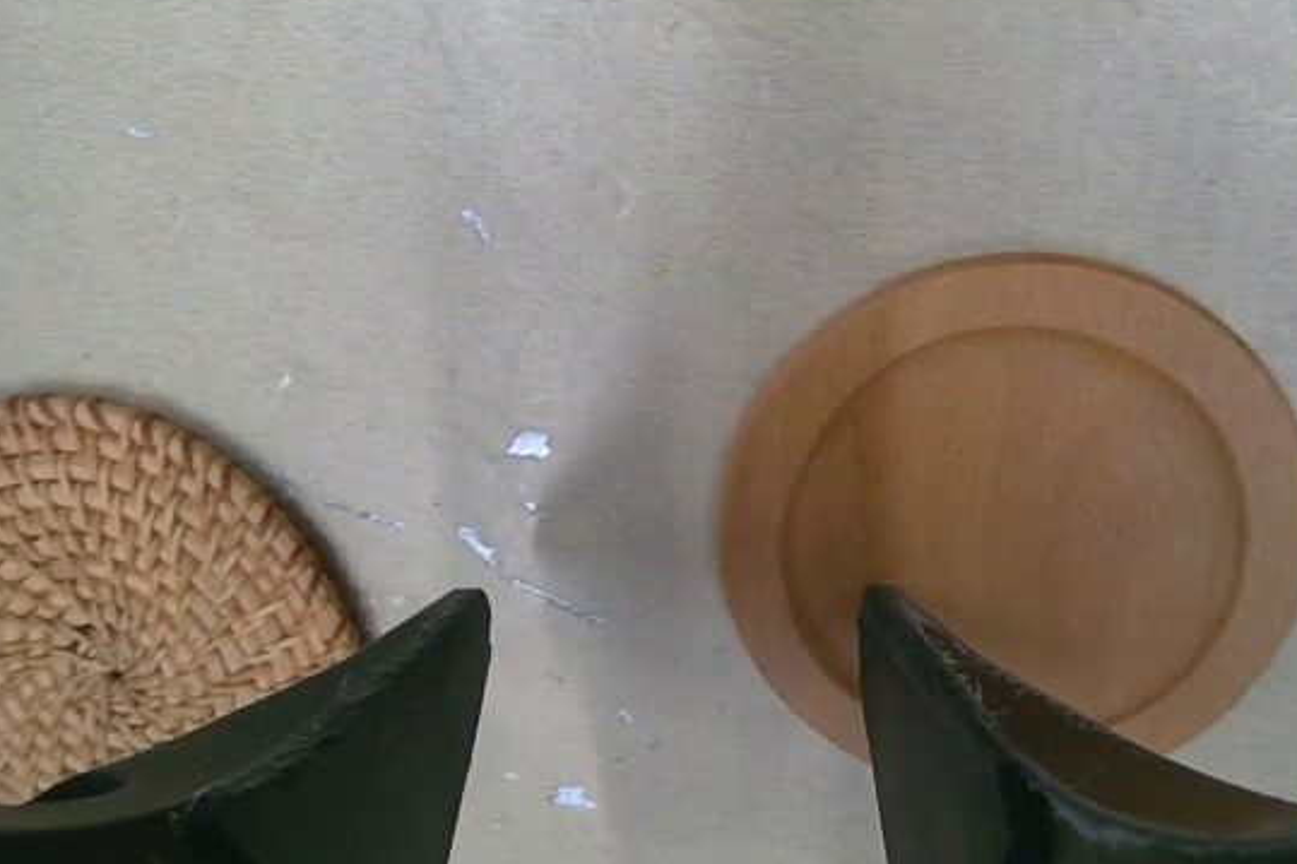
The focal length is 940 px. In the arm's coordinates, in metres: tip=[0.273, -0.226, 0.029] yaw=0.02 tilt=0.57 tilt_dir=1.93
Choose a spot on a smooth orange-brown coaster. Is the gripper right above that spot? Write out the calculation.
Smooth orange-brown coaster: at (1026, 439)
Spot straight below the gripper: (692, 575)
Error right in the picture ~ 0.053 m
Error up in the picture ~ 0.028 m
Picture right, in the arm's axes = (cos(yaw), sin(yaw)) = (cos(0.02), sin(0.02)) = (1.000, 0.020)
Picture up, in the arm's axes = (-sin(yaw), cos(yaw)) = (-0.020, 1.000)
Move = error right * picture right + error up * picture up = 0.053 * (1.000, 0.020) + 0.028 * (-0.020, 1.000) = (0.052, 0.029) m
Target = tip + move = (0.273, -0.226) + (0.052, 0.029) = (0.325, -0.197) m
Length of the move = sqrt(0.052**2 + 0.029**2) = 0.060 m
Lined up (within 0.02 m)? 0.060 >= 0.02, so no
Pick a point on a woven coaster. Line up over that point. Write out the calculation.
Woven coaster: at (131, 590)
Spot straight below the gripper: (692, 575)
Error right in the picture ~ -0.106 m
Error up in the picture ~ -0.009 m
Picture right, in the arm's axes = (cos(yaw), sin(yaw)) = (cos(0.02), sin(0.02)) = (1.000, 0.020)
Picture up, in the arm's axes = (-sin(yaw), cos(yaw)) = (-0.020, 1.000)
Move = error right * picture right + error up * picture up = -0.106 * (1.000, 0.020) + (-0.009) * (-0.020, 1.000) = (-0.106, -0.011) m
Target = tip + move = (0.273, -0.226) + (-0.106, -0.011) = (0.167, -0.237) m
Length of the move = sqrt((-0.106)**2 + (-0.011)**2) = 0.107 m
Lined up before the move (within 0.02 m)? 0.107 >= 0.02, so no
